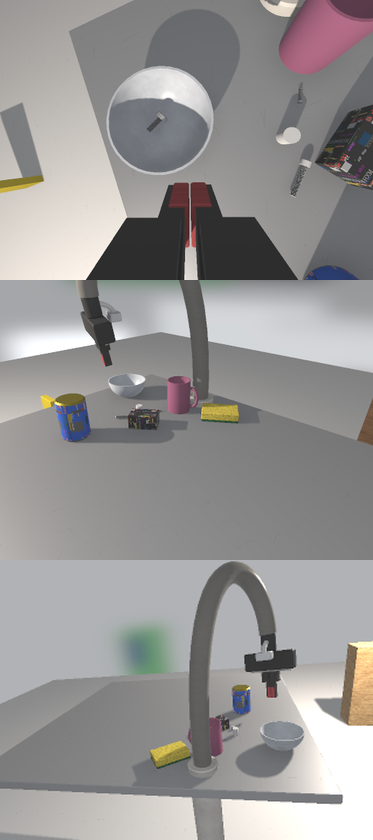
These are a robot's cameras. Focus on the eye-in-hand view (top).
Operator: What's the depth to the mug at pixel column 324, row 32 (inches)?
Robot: Approximately 7.1 in
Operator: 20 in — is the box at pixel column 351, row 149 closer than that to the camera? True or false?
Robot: True
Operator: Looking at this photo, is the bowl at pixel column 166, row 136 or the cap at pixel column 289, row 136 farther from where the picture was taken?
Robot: The bowl
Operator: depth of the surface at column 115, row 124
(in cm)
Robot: Approximately 24.1 cm
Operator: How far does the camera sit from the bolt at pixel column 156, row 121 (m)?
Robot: Approximately 0.260 m
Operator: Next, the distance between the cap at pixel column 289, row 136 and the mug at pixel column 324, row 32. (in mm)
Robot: Approximately 110 mm
